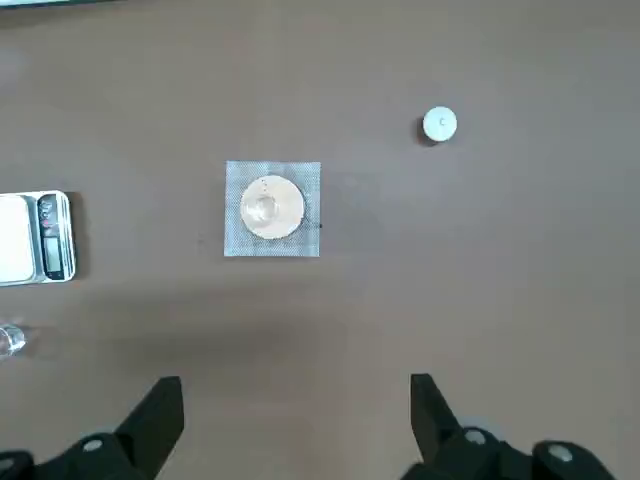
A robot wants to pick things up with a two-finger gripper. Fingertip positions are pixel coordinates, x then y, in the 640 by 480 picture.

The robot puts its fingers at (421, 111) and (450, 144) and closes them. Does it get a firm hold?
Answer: Yes

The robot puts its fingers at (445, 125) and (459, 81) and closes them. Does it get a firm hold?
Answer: No

